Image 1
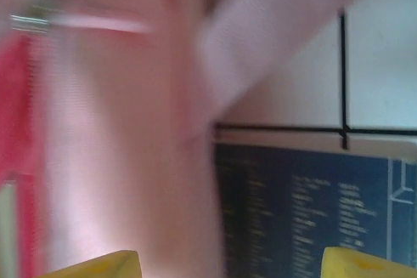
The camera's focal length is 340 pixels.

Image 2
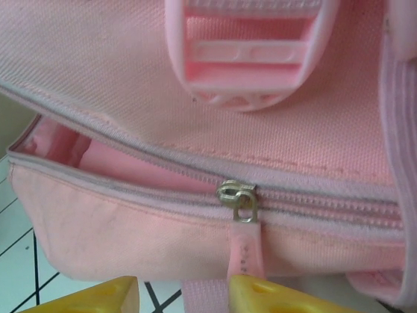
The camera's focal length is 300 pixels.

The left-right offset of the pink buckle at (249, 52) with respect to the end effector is 0.6 inches right.
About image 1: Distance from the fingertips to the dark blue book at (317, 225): 3.9 inches.
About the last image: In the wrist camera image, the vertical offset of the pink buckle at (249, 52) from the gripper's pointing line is 2.7 inches up.
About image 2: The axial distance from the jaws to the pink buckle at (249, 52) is 0.3 inches.
